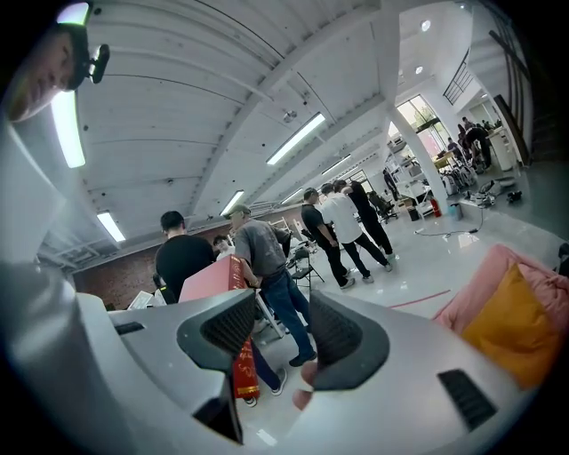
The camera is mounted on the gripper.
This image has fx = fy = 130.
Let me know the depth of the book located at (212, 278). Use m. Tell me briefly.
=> It's roughly 0.3 metres from the lens.
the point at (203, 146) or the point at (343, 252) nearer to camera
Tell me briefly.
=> The point at (203, 146) is nearer.
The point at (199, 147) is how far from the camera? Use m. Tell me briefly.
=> About 1.6 metres.
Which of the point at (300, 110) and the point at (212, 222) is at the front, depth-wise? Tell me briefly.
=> Going with the point at (300, 110).
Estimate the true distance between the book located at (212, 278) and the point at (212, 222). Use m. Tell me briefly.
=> 4.7 metres
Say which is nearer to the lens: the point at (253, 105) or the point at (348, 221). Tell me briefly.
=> I'd say the point at (253, 105).
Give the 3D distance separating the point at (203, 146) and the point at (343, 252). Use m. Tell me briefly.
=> Just about 3.9 metres.
